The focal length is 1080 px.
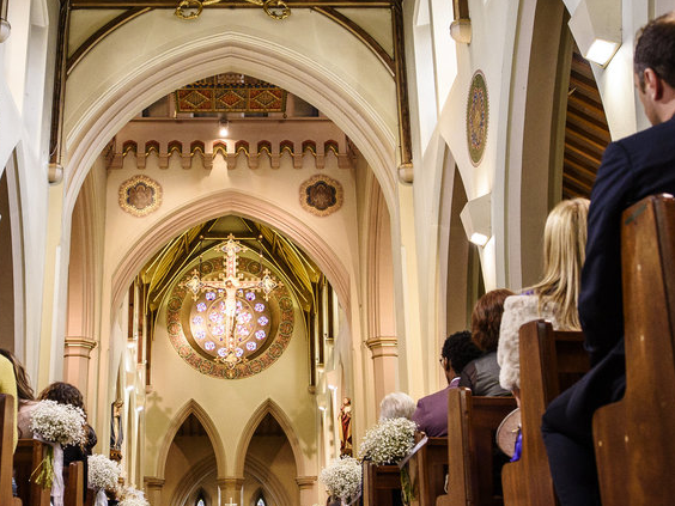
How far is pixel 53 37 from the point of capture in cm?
1022

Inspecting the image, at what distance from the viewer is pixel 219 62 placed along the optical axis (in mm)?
11072

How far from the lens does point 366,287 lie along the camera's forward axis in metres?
14.3

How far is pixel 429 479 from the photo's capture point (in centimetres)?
384

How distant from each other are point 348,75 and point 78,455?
7.14 m

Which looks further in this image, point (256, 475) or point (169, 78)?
point (256, 475)

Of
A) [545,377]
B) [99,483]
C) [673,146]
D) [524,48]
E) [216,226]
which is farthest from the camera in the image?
[216,226]

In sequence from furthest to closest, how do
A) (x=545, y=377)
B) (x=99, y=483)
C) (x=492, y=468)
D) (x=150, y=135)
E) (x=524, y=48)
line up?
(x=150, y=135), (x=524, y=48), (x=99, y=483), (x=492, y=468), (x=545, y=377)

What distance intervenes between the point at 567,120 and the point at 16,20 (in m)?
4.67

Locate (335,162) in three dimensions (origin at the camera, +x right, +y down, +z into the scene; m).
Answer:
(-0.04, -1.25, 14.98)

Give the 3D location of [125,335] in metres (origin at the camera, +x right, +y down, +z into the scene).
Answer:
(-3.57, 1.39, 17.96)

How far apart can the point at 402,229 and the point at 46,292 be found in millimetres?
3482

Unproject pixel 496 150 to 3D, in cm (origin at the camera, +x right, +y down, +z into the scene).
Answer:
(104, -69, 741)

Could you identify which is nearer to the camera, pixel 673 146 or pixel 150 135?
pixel 673 146

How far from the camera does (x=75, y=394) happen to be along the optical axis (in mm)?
4254

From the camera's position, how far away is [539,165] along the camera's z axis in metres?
7.17

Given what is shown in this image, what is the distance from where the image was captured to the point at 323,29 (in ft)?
36.0

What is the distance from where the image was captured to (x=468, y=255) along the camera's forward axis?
9586 millimetres

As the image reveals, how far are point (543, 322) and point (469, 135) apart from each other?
576cm

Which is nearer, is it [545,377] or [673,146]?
[673,146]

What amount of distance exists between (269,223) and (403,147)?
4.88 metres

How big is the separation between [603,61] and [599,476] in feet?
11.2

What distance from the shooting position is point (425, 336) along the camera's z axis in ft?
32.5
